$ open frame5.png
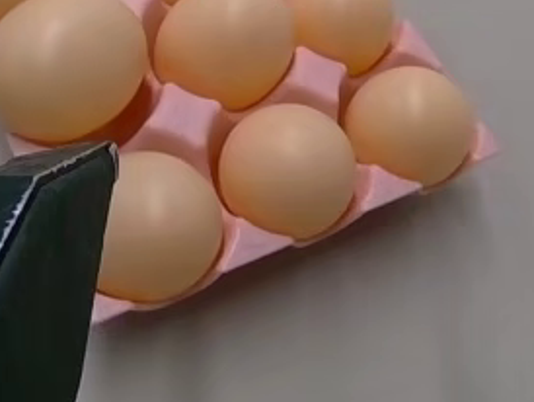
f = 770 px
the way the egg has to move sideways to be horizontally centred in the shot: right.
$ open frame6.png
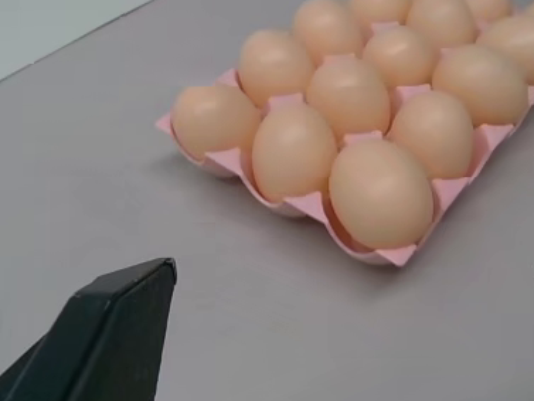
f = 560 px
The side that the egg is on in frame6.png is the right.
